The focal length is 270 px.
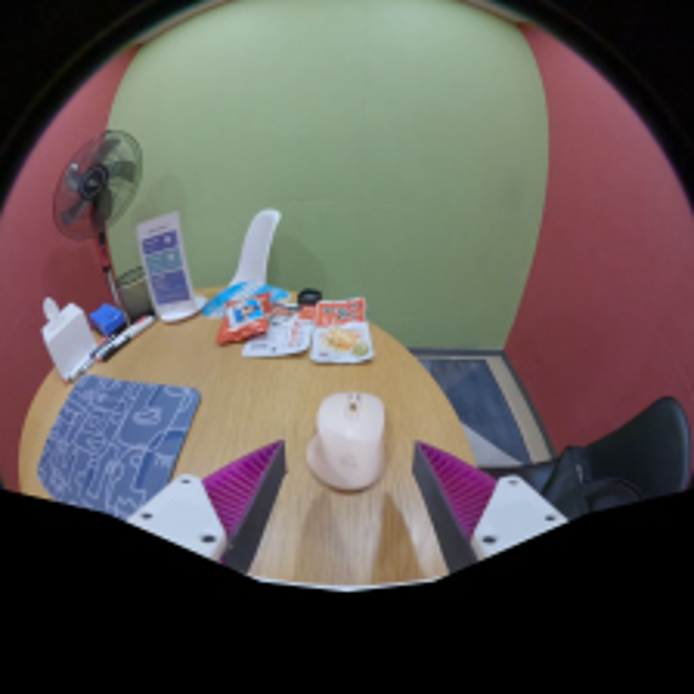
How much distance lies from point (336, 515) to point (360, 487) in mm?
34

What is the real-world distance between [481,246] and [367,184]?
1.991 feet

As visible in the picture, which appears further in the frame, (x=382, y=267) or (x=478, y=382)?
(x=478, y=382)

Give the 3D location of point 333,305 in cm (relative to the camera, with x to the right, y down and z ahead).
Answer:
(-2.4, -6.9, 45.3)

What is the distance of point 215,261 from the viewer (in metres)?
1.171

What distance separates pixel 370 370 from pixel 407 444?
11.9cm

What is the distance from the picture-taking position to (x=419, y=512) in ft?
0.659

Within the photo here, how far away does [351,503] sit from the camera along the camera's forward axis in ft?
0.691

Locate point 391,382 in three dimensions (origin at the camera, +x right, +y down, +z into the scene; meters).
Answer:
(0.056, 0.046, 0.335)

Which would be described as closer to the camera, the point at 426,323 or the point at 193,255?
the point at 193,255

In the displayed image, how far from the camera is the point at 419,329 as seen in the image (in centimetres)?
141.6

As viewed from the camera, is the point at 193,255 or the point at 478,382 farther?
the point at 478,382

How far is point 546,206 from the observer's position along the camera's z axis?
0.923 m

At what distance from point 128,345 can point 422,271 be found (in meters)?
1.183

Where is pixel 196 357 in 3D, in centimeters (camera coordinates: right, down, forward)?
(-22.4, 1.7, 36.0)

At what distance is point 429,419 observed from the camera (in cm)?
28.7

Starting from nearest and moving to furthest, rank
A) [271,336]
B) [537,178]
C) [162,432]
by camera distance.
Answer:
1. [162,432]
2. [271,336]
3. [537,178]

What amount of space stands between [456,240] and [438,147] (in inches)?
17.54

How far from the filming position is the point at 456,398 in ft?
4.154

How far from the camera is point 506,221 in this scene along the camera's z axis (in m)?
1.029

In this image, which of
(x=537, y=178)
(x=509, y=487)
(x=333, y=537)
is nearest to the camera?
(x=509, y=487)

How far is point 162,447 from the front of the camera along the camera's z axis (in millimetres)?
230

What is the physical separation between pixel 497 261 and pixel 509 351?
56.9 centimetres
